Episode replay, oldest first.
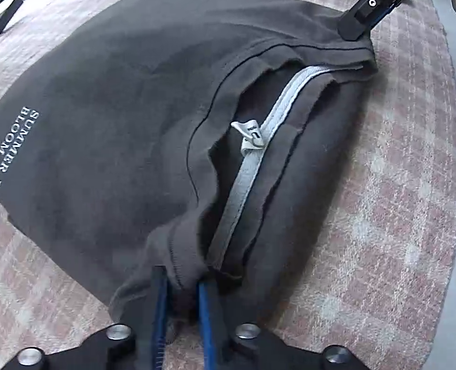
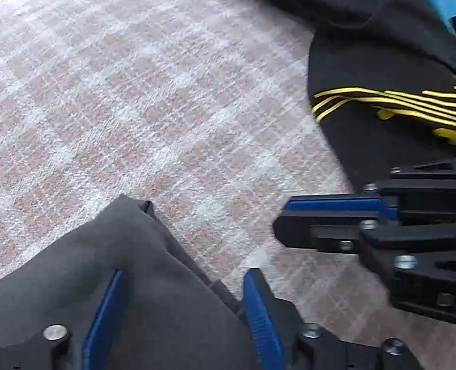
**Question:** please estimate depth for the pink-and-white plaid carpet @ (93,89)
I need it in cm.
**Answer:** 17.9

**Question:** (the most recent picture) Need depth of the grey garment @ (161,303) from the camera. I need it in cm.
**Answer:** 12.5

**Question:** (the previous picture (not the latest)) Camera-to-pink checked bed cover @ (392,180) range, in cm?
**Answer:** 16.8

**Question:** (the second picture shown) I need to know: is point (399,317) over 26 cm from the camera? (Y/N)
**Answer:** N

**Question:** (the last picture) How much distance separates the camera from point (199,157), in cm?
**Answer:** 17.7

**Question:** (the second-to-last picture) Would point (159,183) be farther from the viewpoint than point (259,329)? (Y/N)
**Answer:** Y

